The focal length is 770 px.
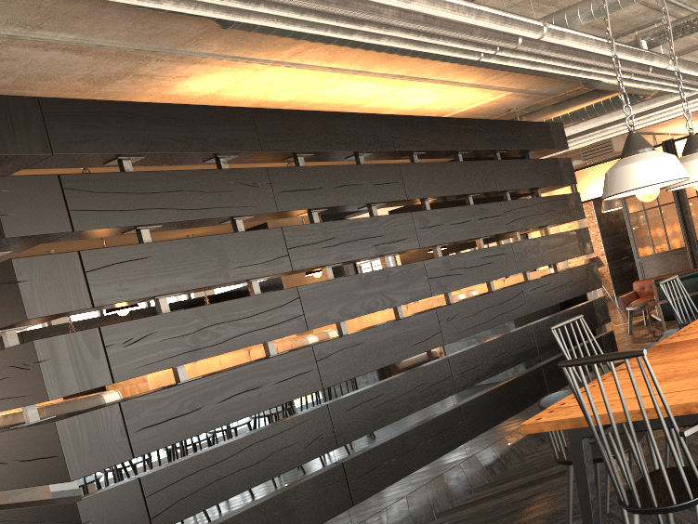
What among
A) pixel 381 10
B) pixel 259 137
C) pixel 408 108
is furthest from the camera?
pixel 408 108

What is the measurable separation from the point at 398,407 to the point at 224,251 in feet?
5.32

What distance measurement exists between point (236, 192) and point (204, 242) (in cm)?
40

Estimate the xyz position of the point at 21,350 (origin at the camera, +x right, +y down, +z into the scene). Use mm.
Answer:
(-1425, 413, 4302)

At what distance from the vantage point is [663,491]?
259cm

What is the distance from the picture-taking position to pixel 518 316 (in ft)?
22.4

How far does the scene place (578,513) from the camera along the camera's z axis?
4018 mm

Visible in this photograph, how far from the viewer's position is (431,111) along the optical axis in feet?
26.5

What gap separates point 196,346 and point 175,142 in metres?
1.16

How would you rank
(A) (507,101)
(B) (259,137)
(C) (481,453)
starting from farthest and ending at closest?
(A) (507,101)
(C) (481,453)
(B) (259,137)

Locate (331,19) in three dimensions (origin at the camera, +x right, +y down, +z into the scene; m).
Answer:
(-0.07, -1.15, 3.90)

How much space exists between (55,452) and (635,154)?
3.04 m

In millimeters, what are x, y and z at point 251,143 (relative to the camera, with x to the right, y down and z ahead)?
(-561, -735, 5275)

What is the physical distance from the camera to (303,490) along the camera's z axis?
4987 millimetres

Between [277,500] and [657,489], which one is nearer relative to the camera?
[657,489]

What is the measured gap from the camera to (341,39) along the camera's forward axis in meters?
4.44

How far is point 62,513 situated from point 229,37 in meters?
2.70

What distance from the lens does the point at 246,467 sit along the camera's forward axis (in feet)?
15.7

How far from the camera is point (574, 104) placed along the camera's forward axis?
8.12 metres

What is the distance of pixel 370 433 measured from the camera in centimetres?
542

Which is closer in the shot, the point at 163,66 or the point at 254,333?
the point at 254,333

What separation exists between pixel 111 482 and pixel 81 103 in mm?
1909

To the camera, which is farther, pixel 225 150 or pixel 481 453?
pixel 481 453
